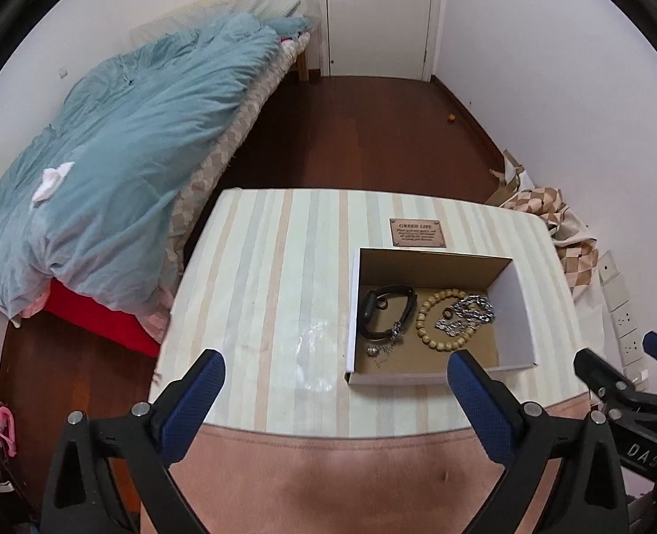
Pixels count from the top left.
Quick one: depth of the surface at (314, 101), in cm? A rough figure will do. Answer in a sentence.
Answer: The surface at (314, 101) appears at a camera distance of 156 centimetres.
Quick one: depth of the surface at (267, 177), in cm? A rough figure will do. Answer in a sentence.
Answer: The surface at (267, 177) appears at a camera distance of 112 centimetres.
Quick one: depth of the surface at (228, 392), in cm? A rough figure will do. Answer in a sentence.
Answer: The surface at (228, 392) appears at a camera distance of 25 centimetres.
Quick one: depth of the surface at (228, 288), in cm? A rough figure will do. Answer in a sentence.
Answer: The surface at (228, 288) appears at a camera distance of 32 centimetres.
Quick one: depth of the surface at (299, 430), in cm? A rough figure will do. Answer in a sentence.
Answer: The surface at (299, 430) appears at a camera distance of 23 centimetres.
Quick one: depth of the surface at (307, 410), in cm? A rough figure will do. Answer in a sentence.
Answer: The surface at (307, 410) appears at a camera distance of 24 centimetres.
